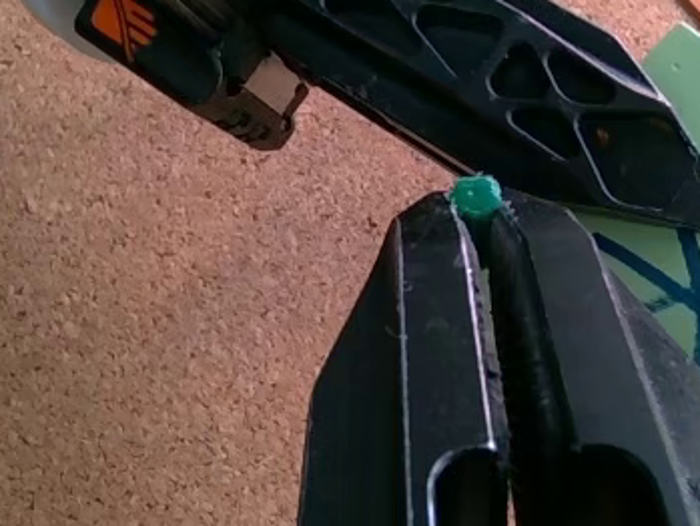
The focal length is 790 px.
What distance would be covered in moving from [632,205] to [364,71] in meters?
0.044

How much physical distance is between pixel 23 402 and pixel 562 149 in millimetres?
134

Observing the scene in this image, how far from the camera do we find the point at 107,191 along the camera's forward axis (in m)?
0.210

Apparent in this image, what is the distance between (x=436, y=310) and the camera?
2.81 inches

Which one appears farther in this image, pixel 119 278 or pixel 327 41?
pixel 119 278

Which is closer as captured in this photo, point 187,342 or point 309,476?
point 309,476

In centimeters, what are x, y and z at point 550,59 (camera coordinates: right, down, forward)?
(2.9, -2.9, 10.9)

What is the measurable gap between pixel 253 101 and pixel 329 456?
9.5 centimetres

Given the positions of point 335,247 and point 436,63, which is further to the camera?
point 335,247

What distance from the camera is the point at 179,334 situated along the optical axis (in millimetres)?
193

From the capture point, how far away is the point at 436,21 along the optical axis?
114 millimetres

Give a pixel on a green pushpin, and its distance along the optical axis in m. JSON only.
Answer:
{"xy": [474, 195], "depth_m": 0.090}

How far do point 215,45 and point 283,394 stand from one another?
0.299 feet

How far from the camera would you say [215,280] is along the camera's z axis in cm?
20.1

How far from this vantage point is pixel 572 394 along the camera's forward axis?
0.207 feet

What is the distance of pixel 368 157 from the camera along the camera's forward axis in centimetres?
22.3

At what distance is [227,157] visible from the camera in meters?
0.219

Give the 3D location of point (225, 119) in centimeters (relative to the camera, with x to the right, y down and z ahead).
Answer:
(-2.3, -2.7, 14.8)
